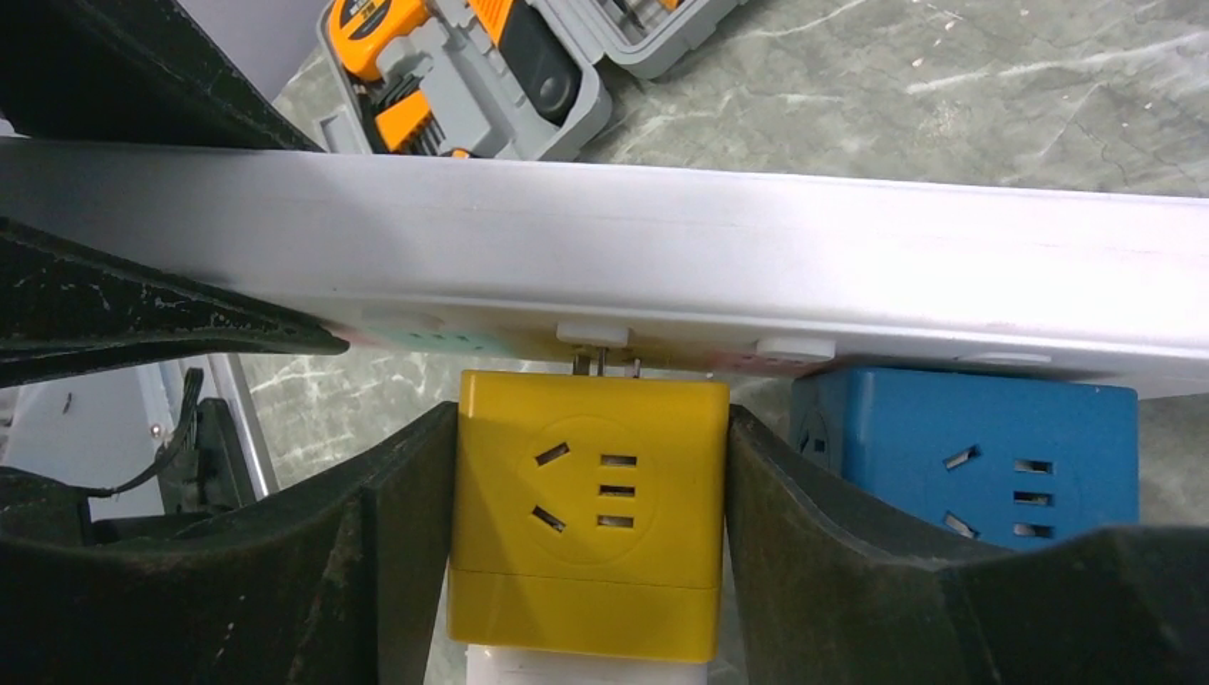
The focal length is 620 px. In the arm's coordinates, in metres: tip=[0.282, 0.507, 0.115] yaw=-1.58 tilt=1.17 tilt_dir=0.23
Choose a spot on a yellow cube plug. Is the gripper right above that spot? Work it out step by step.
Yellow cube plug: at (585, 560)
Spot straight below the gripper: (591, 417)
Error right in the picture ≈ 0.006 m
Error up in the picture ≈ -0.031 m
Picture right, in the arm's axes = (cos(yaw), sin(yaw)) = (cos(-1.58), sin(-1.58)) = (-0.009, -1.000)
Picture up, in the arm's axes = (-sin(yaw), cos(yaw)) = (1.000, -0.009)
Move = error right × picture right + error up × picture up = 0.006 × (-0.009, -1.000) + (-0.031) × (1.000, -0.009) = (-0.031, -0.006) m
New position = tip + move = (0.282, 0.507) + (-0.031, -0.006) = (0.251, 0.501) m
Length of the move = √((-0.031)² + (-0.006)²) = 0.032 m
Lined up (within 0.02 m)? 0.032 ≥ 0.02, so no
